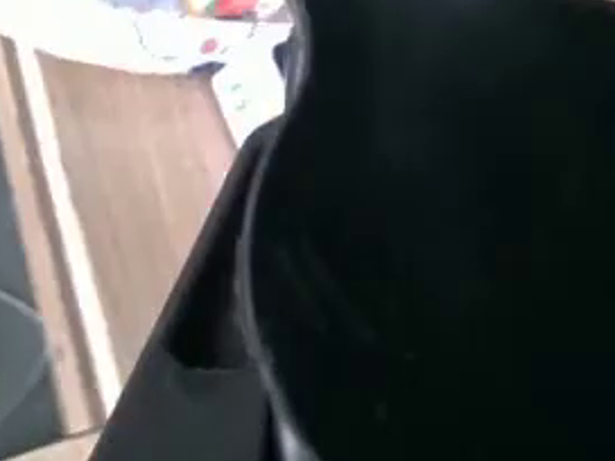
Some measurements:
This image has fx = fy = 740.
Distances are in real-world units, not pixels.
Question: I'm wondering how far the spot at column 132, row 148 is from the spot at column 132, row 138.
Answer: 0.006 m or so.

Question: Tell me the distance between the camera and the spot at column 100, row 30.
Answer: It's about 0.446 m away.

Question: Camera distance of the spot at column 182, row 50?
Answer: The depth is 0.482 m.

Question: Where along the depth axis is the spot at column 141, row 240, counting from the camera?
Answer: Its depth is about 0.479 m.

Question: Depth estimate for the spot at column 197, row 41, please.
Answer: About 0.481 m.

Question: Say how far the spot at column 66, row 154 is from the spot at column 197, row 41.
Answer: Roughly 0.111 m in a straight line.

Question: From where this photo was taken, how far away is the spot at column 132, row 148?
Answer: It's roughly 0.494 m from the lens.

